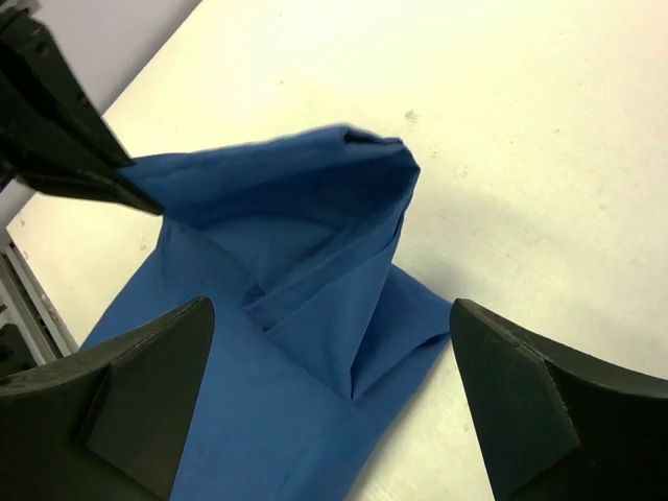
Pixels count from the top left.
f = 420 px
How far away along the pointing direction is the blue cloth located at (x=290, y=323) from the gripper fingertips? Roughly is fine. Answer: About 7 cm, forward only.
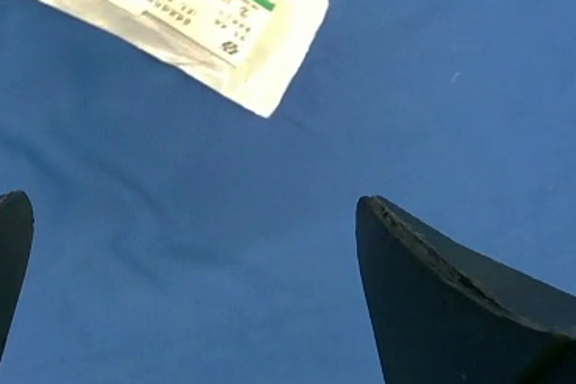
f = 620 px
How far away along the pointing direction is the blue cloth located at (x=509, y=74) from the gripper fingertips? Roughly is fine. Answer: About 13 cm, forward only.
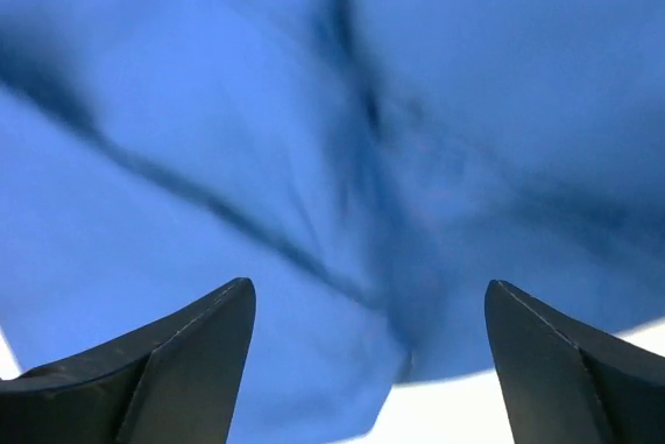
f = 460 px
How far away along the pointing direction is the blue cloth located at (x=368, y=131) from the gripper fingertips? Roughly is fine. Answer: About 12 cm, forward only.
